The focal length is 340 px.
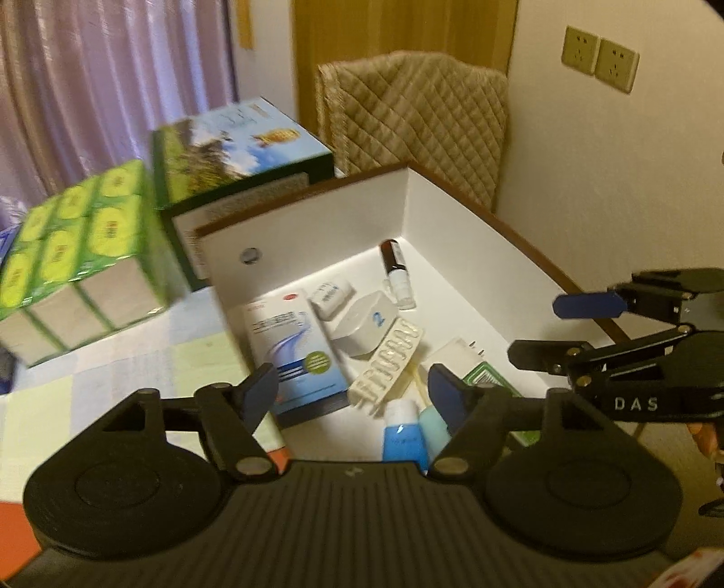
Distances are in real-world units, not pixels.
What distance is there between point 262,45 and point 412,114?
1.230 ft

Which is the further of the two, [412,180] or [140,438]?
[412,180]

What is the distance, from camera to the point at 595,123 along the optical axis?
48.1 cm

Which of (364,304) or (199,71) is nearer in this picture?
(364,304)

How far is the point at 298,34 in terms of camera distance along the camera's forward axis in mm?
411

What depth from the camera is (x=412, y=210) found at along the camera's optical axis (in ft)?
1.30

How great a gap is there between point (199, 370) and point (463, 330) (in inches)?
10.85

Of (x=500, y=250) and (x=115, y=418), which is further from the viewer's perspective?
(x=500, y=250)

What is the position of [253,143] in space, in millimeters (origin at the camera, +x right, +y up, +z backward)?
(-120, 172, -364)

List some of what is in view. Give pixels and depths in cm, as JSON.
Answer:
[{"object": "white box", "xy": [458, 252], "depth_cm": 35.3}, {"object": "ridged cream blister strip", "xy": [388, 362], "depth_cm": 27.4}]

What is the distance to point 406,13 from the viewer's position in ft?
1.45

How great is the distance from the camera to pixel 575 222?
62.4 cm

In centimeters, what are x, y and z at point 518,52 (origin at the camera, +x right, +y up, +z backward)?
(37.0, 53.0, -55.7)

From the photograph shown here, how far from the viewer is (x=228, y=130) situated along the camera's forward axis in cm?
39.9

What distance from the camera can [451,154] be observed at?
626 mm

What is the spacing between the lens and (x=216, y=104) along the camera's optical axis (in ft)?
3.71

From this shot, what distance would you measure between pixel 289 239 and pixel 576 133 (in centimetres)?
62.1

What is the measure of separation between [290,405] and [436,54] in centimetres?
60.3
